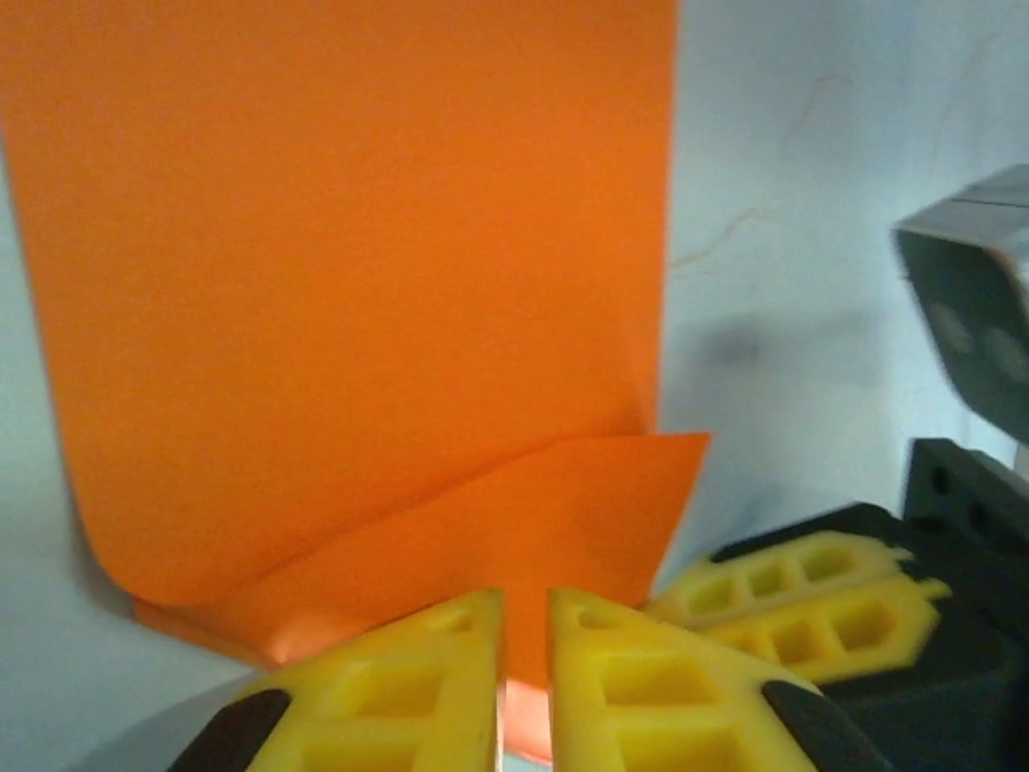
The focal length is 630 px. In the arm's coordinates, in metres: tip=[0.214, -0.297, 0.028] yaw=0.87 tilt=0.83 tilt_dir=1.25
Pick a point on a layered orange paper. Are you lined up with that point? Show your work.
Layered orange paper: pixel (344, 240)
Going straight down, the gripper lands at: (469, 591)
Offset right in the image ≈ -0.017 m
Offset up in the image ≈ 0.055 m
Image right, in the arm's axes = (cos(yaw), sin(yaw)) = (cos(0.87), sin(0.87)) = (0.645, 0.764)
Image up, in the arm's axes = (-sin(yaw), cos(yaw)) = (-0.764, 0.645)
Move = offset right × image right + offset up × image up = -0.017 × (0.645, 0.764) + 0.055 × (-0.764, 0.645) = (-0.053, 0.022) m
Goal = tip + move = (0.214, -0.297) + (-0.053, 0.022) = (0.161, -0.275) m
Distance to move = √((-0.053)² + 0.022²) = 0.057 m
Lined up (within 0.02 m)? 0.057 ≥ 0.02, so no
